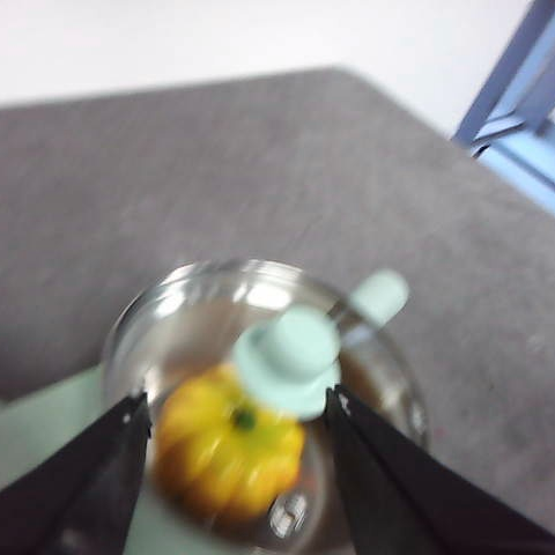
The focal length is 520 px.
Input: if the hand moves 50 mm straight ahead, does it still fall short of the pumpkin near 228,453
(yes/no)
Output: yes
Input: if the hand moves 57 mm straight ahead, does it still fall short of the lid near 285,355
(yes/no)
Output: yes
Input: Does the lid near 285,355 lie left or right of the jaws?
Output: right
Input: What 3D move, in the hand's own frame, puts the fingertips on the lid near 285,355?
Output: right: 18 mm / down: 36 mm / forward: 88 mm
